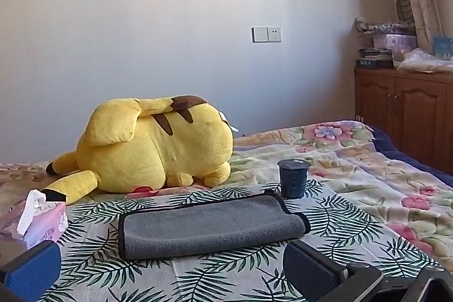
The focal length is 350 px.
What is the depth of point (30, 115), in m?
1.776
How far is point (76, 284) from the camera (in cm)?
41.8
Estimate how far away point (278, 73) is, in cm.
184.3
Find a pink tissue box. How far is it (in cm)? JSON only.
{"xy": [31, 229], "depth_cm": 47.8}
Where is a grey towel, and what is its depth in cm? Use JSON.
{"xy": [211, 228], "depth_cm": 54.8}
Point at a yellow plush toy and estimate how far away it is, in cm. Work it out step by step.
Position in the image: (157, 147)
Endpoints: (134, 98), (144, 191)
Span in pixels = √((144 − 134)² + (191 − 98)²) = 94 px
Physical span ≈ 22.5 cm
Depth = focal length × physical span / span in pixels = 350 × 22.5 / 94 = 83.8 cm
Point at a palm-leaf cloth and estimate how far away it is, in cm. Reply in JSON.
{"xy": [195, 287], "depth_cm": 41.4}
